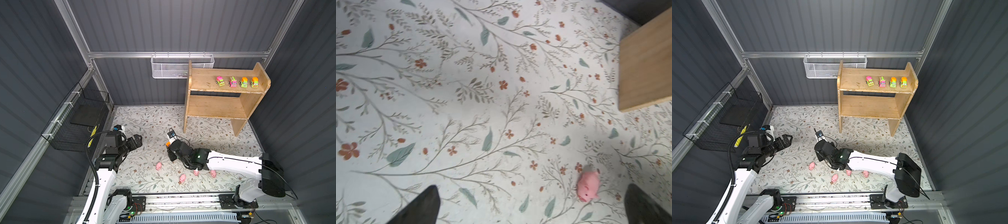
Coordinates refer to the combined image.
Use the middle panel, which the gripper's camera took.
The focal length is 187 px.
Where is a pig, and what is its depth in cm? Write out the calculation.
Position in the image: (589, 185)
Edges: (577, 184), (599, 187)
Span in pixels = √((599 − 577)² + (187 − 184)²) = 22 px
Physical span ≈ 3.7 cm
Depth = focal length × physical span ÷ span in pixels = 187 × 3.7 ÷ 22 = 31.4 cm
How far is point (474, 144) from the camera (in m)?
0.28
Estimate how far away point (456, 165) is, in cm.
25.8
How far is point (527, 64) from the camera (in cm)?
36.1
